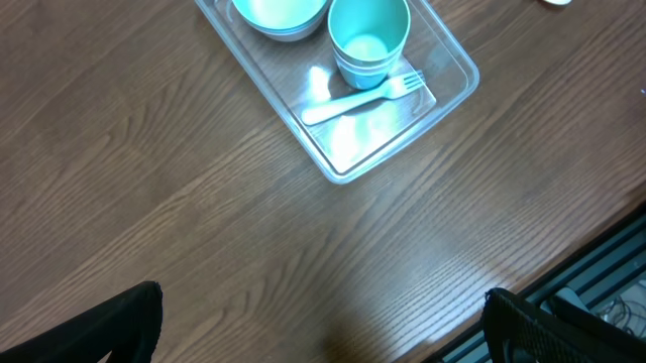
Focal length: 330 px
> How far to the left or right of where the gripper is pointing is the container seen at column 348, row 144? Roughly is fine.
3 cm to the right, approximately.
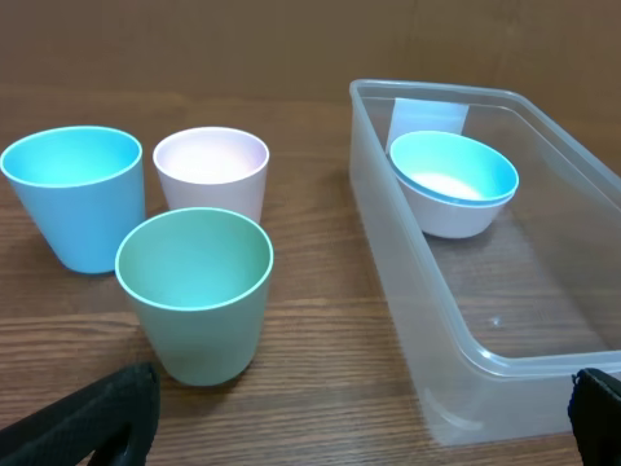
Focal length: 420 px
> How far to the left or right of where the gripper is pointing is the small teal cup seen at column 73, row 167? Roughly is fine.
21 cm to the left, approximately.
